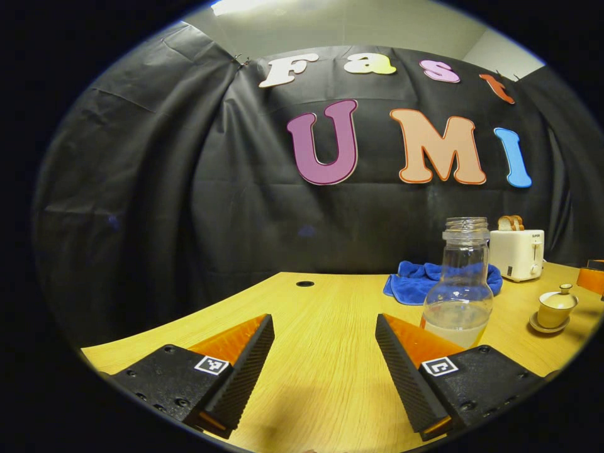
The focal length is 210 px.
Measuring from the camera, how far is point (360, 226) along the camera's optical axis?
1.983ft

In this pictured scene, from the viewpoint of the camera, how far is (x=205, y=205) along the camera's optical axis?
716 millimetres

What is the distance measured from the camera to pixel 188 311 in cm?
72.4

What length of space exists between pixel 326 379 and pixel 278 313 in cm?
20.0

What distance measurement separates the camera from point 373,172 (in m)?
0.57

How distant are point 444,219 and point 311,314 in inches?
20.04

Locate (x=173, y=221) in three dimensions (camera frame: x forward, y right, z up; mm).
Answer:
(687, -512, 27)

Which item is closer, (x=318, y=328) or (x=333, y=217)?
(x=318, y=328)

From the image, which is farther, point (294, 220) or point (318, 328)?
point (294, 220)

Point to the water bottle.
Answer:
[459,289]

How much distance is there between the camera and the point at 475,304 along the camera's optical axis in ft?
0.38

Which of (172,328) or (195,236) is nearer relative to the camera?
(172,328)

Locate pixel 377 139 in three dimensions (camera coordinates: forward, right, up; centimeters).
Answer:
(56.1, 23.3, 32.2)

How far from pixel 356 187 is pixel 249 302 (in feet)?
1.55

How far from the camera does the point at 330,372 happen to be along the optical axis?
174mm

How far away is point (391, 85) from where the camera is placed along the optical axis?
0.54m

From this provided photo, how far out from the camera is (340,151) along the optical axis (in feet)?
1.95

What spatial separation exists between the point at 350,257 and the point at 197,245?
23.01 inches
